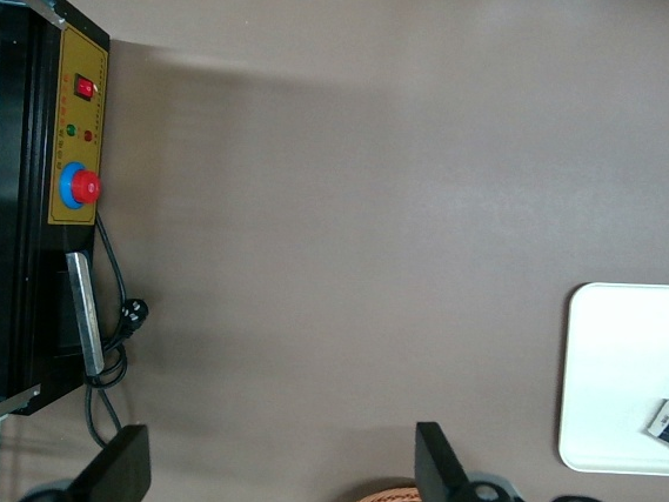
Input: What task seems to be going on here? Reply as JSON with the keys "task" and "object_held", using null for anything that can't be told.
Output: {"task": null, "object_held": null}
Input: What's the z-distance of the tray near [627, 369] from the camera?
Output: 0.596 metres
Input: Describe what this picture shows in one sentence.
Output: A camera above a plain grey-beige surface sees a black device with a yellow control panel on the left, a white tray on the right and dark gripper fingers along the bottom edge.
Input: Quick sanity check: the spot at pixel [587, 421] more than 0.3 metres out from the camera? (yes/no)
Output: yes
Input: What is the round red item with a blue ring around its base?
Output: It is a push button on a yellow control panel.
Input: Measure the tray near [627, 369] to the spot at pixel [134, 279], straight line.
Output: 0.665 metres
